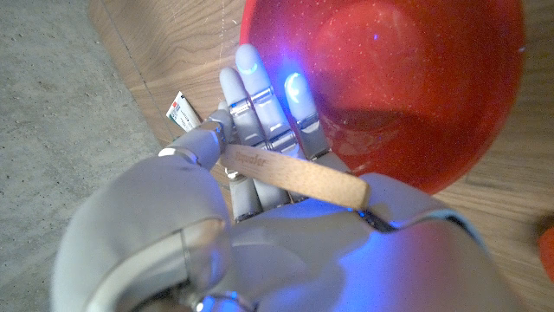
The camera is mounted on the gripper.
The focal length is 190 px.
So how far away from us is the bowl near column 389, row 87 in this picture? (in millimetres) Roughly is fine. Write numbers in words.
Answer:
One hundred forty-seven millimetres.
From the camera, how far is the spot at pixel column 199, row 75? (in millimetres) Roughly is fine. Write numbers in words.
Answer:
Three hundred thirty millimetres.
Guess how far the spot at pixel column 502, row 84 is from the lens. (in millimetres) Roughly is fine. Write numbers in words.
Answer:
Seventy-four millimetres.
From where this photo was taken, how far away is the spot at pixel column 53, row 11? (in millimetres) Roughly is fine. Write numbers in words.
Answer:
Five hundred fifty-nine millimetres.
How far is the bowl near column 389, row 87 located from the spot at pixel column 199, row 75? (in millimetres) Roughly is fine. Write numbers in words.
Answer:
Two hundred ninety-three millimetres.
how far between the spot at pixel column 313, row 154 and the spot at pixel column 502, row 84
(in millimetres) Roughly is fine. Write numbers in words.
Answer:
Eighty-two millimetres.
